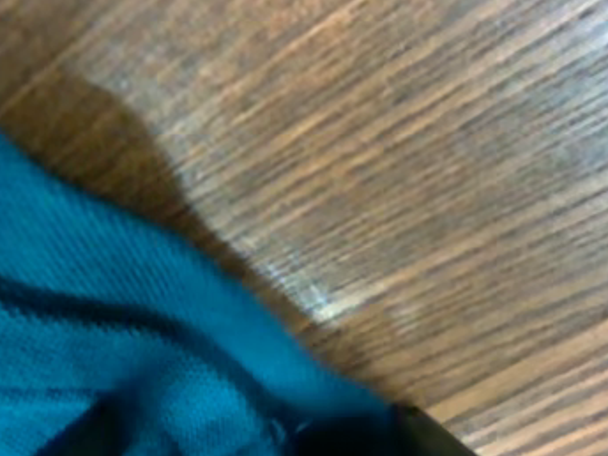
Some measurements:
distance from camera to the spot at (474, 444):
0.097 m
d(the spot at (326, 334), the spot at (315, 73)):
0.040 m
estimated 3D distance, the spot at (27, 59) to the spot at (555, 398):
0.093 m
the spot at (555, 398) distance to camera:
0.093 m
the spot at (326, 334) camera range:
0.089 m
